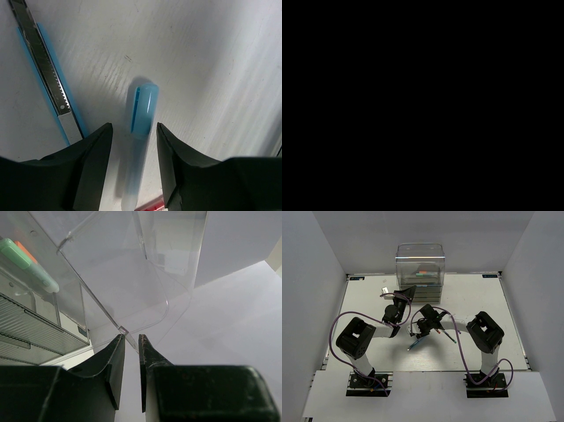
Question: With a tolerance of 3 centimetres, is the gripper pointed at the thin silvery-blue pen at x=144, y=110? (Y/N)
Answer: Y.

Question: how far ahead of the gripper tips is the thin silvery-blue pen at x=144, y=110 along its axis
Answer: Around 0.7 centimetres.

